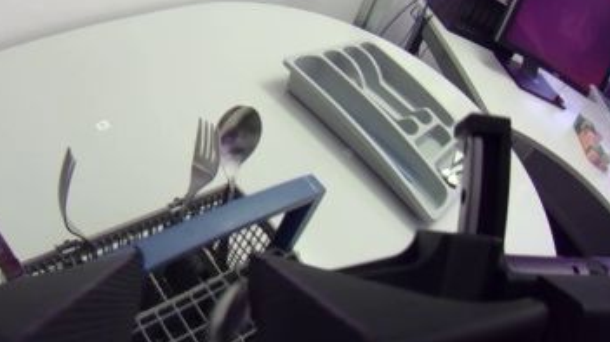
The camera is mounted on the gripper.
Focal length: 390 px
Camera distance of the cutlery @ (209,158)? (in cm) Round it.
31cm.

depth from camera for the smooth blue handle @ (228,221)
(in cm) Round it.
21cm.

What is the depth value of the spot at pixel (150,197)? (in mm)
446mm.

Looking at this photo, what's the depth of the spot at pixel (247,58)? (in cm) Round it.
72cm.

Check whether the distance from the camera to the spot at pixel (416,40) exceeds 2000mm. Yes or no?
No.

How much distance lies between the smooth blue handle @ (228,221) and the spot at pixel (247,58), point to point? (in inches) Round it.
22in.

